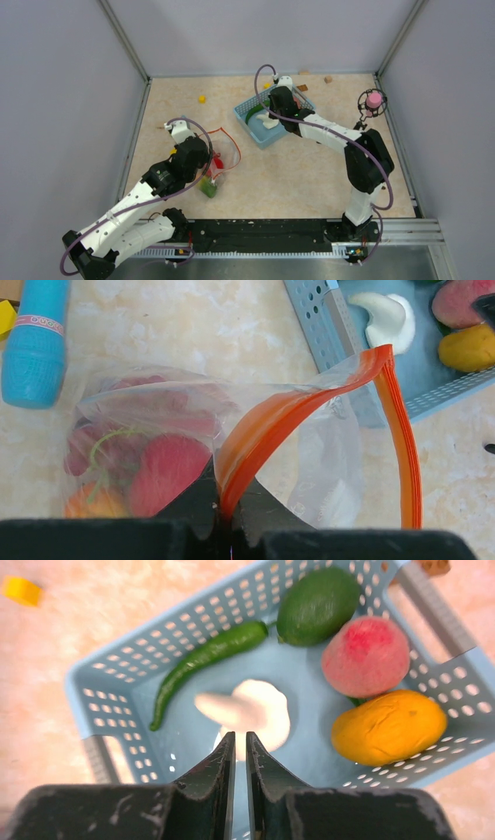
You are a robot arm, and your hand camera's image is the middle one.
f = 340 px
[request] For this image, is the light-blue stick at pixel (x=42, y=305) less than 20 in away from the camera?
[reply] Yes.
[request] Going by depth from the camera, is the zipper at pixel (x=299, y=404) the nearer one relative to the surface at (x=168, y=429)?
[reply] Yes.
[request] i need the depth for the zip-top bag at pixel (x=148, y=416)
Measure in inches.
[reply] 11 in or so.
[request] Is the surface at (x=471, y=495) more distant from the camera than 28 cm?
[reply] Yes.
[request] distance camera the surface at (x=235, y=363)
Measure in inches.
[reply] It's about 14 in away.
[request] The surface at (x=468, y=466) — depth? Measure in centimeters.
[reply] The surface at (x=468, y=466) sits about 48 cm away.
